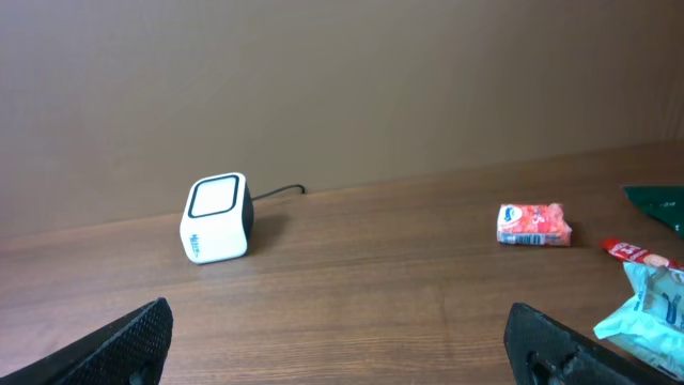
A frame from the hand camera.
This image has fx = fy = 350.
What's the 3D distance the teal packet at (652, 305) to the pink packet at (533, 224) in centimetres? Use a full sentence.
The direct distance between the teal packet at (652, 305) and the pink packet at (533, 224) works out to 13 centimeters.
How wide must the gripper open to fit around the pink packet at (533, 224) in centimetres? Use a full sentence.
The physical width of the pink packet at (533, 224) comes out to 5 centimeters.
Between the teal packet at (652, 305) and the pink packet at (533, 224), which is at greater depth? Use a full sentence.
Of the teal packet at (652, 305) and the pink packet at (533, 224), the one farther from the camera is the pink packet.
